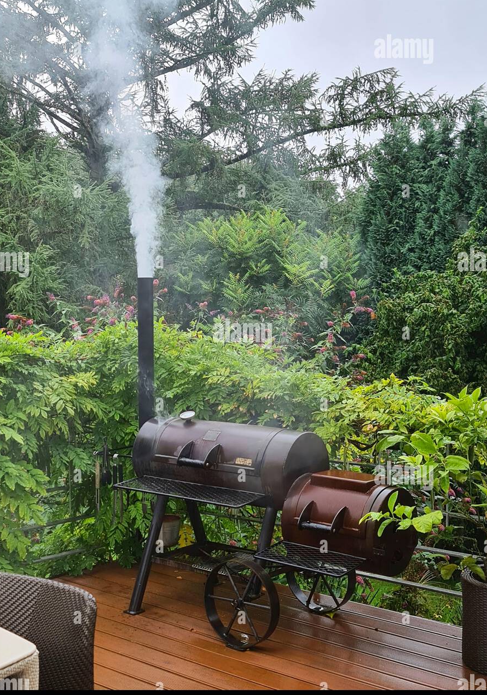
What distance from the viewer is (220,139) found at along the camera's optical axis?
11.2 m

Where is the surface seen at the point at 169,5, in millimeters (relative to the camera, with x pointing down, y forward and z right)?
(-5405, 10758, -1164)

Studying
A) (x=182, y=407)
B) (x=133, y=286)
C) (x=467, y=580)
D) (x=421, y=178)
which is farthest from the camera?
(x=133, y=286)

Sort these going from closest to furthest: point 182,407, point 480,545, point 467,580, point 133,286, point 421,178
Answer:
point 467,580, point 480,545, point 182,407, point 421,178, point 133,286

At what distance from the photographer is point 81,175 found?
999 centimetres

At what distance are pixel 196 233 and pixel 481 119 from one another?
4.29m

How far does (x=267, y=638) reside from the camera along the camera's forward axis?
2885 millimetres

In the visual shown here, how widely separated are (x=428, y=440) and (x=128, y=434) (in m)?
1.87

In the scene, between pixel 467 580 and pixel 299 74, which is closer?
pixel 467 580

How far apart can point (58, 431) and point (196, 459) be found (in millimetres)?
775

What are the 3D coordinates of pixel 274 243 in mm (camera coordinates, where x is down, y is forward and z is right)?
(-1419, 9238, 422)

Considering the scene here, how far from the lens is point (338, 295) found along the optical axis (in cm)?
871

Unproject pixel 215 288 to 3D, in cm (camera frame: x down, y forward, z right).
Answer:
(-84, 964, -39)

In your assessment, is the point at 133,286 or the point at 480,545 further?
the point at 133,286

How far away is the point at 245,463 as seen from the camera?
3.08 meters

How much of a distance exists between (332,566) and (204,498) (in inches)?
25.4

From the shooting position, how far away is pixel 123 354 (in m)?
3.76

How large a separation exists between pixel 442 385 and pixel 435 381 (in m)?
0.10

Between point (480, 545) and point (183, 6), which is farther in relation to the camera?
point (183, 6)

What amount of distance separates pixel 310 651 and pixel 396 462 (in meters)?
0.97

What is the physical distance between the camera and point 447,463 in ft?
8.64

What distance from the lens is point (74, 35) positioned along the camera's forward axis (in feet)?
33.7

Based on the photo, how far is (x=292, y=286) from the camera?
9.07 meters
